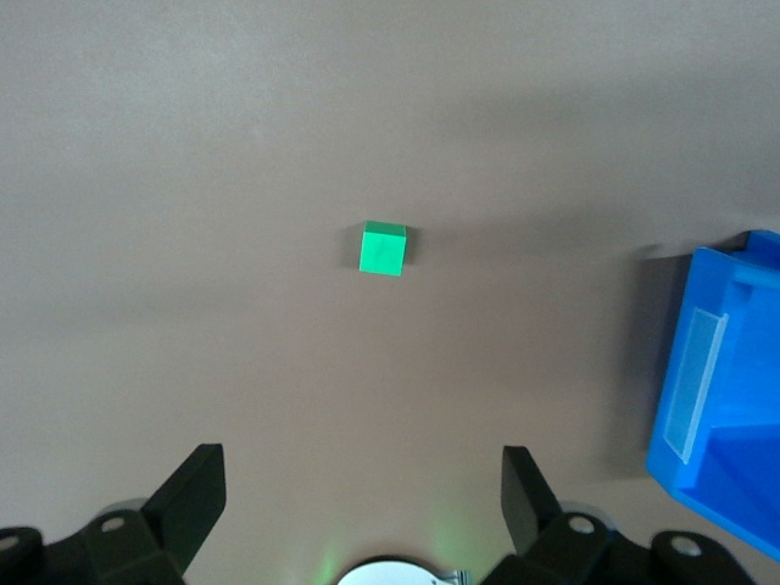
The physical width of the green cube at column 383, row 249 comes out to 0.035 m.
